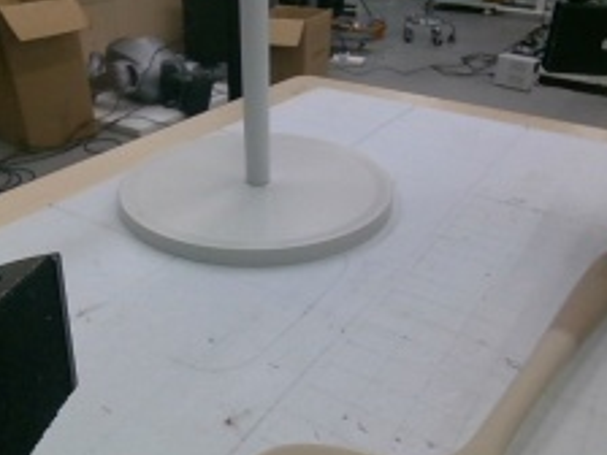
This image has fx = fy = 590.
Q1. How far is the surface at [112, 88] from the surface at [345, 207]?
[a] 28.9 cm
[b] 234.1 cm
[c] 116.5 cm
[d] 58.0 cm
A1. b

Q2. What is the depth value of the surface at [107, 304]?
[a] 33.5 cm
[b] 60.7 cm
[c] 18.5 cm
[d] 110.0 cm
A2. a

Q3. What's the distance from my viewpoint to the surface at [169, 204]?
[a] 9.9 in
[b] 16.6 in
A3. b

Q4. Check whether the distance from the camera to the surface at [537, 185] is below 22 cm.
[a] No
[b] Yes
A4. a

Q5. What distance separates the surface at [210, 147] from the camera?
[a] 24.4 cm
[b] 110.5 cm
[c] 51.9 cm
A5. c

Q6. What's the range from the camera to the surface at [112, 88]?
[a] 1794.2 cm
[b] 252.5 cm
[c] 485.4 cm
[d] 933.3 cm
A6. b

